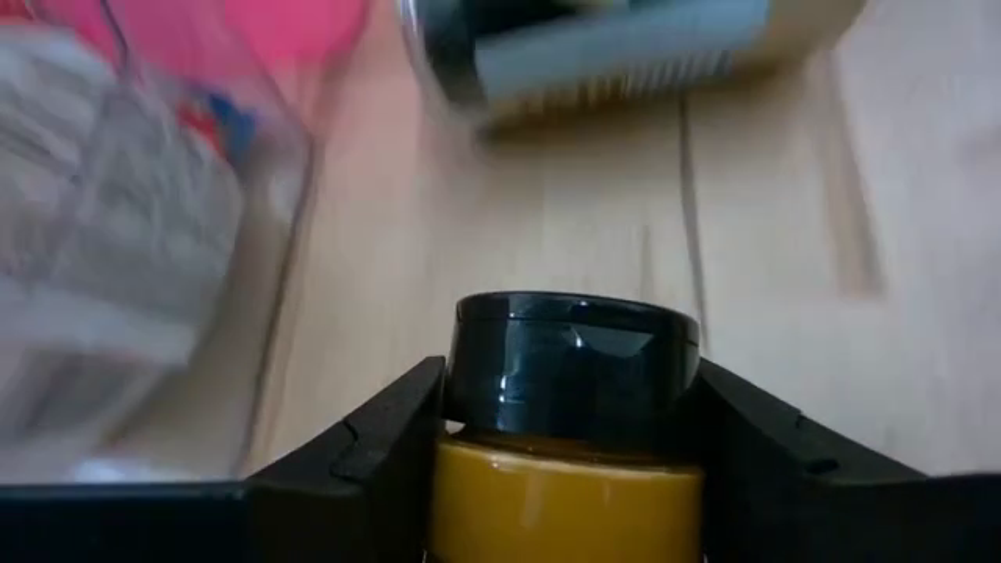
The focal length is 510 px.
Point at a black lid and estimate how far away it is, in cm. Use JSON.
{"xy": [571, 366], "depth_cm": 7.5}
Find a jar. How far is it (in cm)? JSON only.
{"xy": [568, 479], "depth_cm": 6.7}
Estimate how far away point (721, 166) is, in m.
0.155
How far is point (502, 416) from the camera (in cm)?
7.7
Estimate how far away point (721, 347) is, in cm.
13.6
